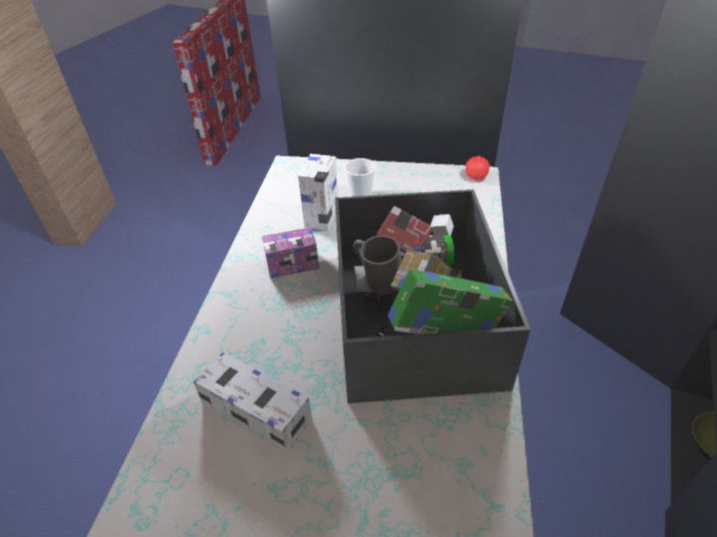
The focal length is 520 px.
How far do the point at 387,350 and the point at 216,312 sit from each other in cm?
44.1

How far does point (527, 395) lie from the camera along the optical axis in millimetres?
1739

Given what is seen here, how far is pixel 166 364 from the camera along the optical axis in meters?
1.886

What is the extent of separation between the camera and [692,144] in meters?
1.347

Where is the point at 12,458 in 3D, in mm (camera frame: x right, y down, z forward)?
(-1074, 592, 1632)

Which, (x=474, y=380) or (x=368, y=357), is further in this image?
(x=474, y=380)

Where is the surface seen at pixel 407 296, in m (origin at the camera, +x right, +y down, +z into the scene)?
(0.076, 0.043, 0.803)

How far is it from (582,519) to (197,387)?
1156 mm

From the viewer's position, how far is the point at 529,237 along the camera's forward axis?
2.349 m

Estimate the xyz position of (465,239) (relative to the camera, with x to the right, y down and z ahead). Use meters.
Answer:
(0.247, -0.066, 1.206)

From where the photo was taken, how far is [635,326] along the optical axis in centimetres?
174.2

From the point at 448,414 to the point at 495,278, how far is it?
26.7 cm

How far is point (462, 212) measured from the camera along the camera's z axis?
115.5cm

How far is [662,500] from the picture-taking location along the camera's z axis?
1.470 meters

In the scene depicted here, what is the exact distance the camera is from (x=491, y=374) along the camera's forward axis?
2.965 ft

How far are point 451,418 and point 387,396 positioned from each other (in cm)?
11.7

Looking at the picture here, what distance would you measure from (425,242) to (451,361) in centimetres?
27.7

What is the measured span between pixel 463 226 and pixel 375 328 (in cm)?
32.2

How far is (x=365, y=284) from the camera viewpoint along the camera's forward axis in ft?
3.337
